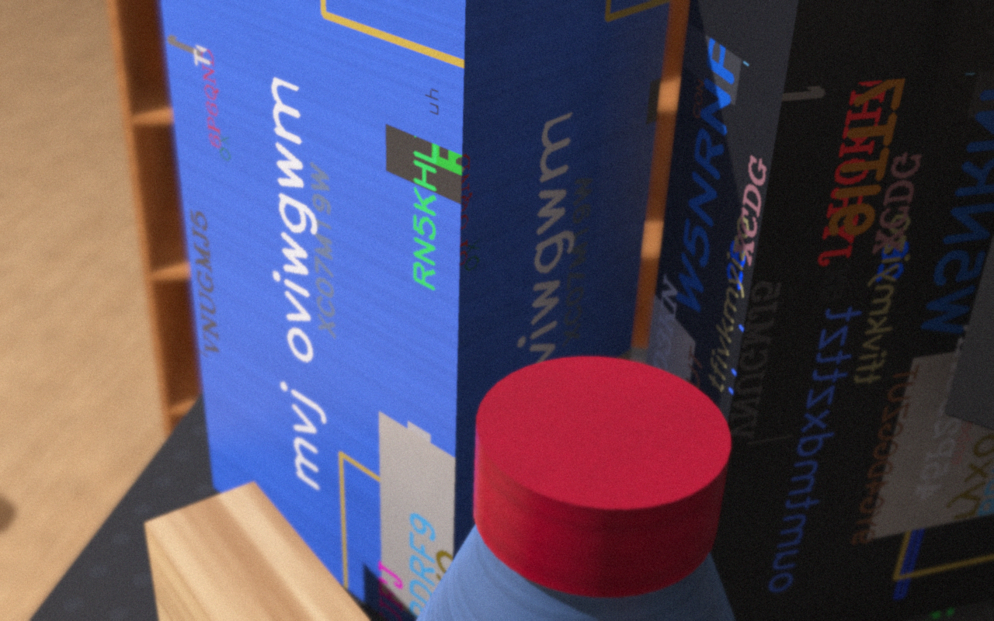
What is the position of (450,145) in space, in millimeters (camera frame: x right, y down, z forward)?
(-8, -30, 213)

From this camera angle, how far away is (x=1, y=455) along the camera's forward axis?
177.9 centimetres

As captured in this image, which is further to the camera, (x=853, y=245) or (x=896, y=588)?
(x=896, y=588)

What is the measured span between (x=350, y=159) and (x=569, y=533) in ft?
0.404

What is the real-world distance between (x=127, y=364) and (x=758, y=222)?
6.240 feet

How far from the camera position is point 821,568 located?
10.80 inches

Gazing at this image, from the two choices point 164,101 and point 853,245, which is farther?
point 164,101

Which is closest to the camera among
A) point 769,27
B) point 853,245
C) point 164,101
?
point 769,27

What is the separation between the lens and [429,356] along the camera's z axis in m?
0.241

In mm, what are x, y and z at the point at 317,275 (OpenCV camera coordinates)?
(-39, -7, 258)

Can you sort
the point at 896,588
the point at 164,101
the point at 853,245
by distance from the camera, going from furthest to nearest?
1. the point at 164,101
2. the point at 896,588
3. the point at 853,245

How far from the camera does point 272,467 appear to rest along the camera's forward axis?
0.304 m

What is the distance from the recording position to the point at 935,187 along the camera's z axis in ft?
0.744

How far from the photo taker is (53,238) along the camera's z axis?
236.8 centimetres

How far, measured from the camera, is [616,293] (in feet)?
0.890

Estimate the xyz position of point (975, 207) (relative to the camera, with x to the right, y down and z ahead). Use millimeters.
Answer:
(93, -20, 233)

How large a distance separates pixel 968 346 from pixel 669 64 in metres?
1.130

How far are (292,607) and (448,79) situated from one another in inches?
4.35

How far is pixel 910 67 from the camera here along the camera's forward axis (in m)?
0.211

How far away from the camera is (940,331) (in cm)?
24.7

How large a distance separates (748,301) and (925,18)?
0.059 metres

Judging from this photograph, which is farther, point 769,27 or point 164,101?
point 164,101
